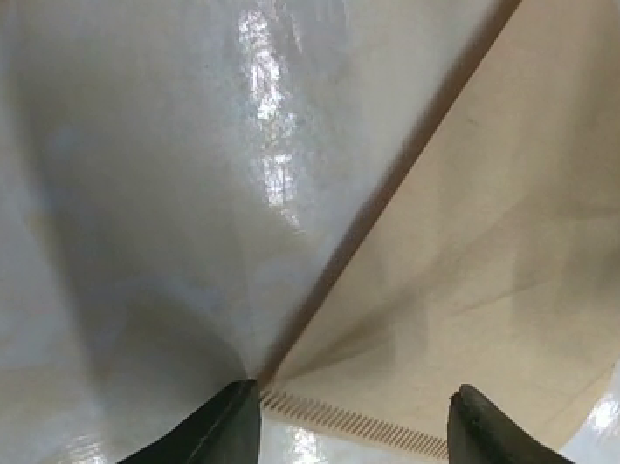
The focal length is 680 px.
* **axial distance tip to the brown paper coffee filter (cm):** 3.4
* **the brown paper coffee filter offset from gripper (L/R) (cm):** 3.7 to the right
